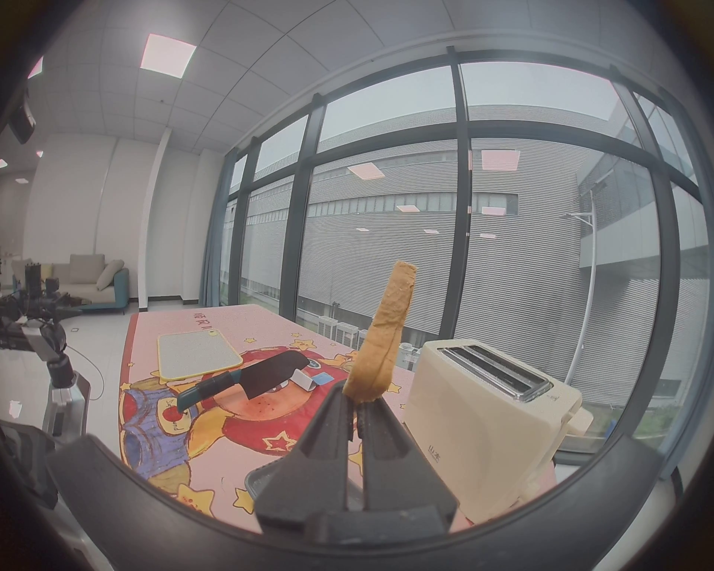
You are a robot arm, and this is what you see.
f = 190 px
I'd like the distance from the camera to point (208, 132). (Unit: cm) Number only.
200

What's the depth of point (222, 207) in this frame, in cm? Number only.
276

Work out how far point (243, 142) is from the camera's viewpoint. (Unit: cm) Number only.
248

